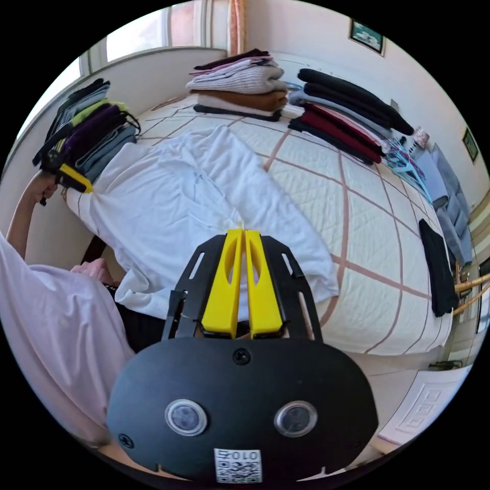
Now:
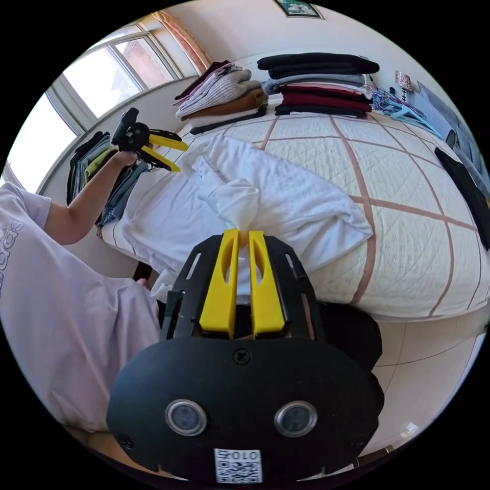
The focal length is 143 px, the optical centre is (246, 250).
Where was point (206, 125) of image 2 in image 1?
[213, 107]
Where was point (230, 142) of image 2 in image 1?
[236, 143]
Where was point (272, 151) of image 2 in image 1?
[276, 175]
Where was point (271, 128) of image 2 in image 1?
[280, 143]
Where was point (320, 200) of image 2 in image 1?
[307, 257]
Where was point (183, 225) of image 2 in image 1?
[163, 230]
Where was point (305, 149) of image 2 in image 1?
[308, 187]
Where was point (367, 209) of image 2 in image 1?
[341, 270]
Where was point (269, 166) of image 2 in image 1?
[271, 198]
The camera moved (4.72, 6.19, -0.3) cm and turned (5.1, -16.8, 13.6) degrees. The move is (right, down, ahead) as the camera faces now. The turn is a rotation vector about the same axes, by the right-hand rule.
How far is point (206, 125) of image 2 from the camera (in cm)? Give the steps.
Same point in image 1: (213, 107)
Lens distortion: too large to triangulate
Estimated depth ≈ 49.7 cm
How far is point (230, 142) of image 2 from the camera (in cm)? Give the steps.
Same point in image 1: (236, 143)
Lens distortion: too large to triangulate
Estimated depth ≈ 33.3 cm
